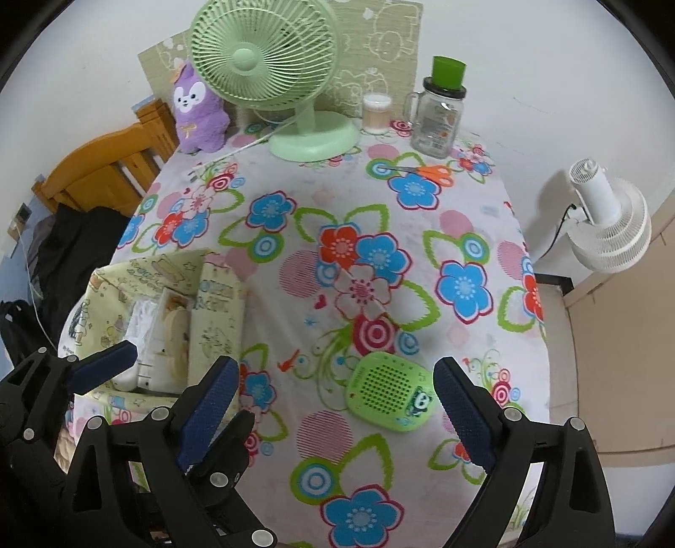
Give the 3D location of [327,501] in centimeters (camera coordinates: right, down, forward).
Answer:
(-0.8, 21.8, 19.9)

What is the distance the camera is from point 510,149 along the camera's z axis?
0.47 meters

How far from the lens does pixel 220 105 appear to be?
39.3 cm

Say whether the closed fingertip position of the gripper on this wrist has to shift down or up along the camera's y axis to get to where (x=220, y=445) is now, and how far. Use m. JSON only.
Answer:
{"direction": "down", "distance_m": 0.029}

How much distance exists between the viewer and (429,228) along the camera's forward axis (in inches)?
13.13

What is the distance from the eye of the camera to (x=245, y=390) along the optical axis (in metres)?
0.26

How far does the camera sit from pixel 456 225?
1.096 feet

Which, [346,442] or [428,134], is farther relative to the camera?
[428,134]

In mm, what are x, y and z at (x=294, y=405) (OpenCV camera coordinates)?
(-42, 121, 247)

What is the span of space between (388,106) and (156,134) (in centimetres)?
54.6

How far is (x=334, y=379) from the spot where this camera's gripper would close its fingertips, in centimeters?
14.1

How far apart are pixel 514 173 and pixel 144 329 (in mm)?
857

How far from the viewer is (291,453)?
22.5 centimetres

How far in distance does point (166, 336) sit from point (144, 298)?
0.12m

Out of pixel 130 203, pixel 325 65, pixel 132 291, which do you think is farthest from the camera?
pixel 130 203

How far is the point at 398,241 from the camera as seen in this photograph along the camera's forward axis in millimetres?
327

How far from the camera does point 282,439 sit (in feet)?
0.76

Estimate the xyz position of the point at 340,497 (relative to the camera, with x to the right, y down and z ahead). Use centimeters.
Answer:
(0.5, 21.3, 20.1)

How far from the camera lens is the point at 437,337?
270 millimetres

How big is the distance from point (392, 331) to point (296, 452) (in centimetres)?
16.7

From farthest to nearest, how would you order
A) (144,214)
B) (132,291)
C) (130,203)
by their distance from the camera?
(130,203) > (144,214) > (132,291)

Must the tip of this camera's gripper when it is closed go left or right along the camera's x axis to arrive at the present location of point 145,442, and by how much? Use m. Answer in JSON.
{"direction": "left", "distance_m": 0.059}

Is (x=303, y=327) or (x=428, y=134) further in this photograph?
(x=428, y=134)

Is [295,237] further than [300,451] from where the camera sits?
Yes

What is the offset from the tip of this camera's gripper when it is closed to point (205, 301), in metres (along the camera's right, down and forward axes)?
(-0.111, -0.026, 0.071)

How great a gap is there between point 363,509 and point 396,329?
0.20m

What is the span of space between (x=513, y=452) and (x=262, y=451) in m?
0.25
